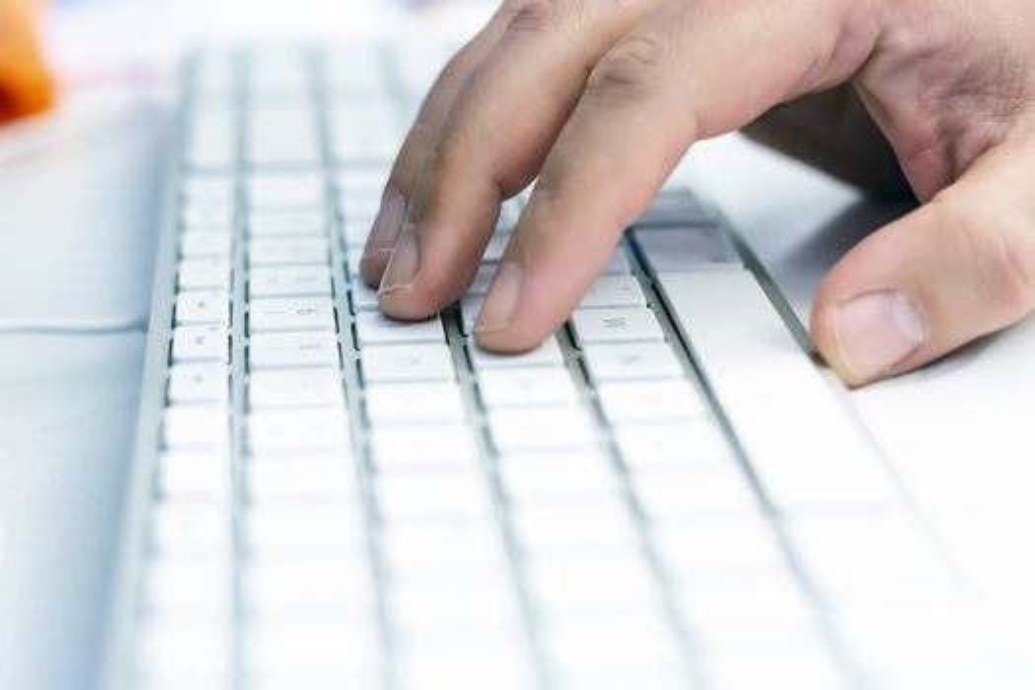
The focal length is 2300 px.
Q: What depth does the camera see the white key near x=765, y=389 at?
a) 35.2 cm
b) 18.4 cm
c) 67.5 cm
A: a
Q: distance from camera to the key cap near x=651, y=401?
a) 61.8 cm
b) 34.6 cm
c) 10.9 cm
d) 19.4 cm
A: b
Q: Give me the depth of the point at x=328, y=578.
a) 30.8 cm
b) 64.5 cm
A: a
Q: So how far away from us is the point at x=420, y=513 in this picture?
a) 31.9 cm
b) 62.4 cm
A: a
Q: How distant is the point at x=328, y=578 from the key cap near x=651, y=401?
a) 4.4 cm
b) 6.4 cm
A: b
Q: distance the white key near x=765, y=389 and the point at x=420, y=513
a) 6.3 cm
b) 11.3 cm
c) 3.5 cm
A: a
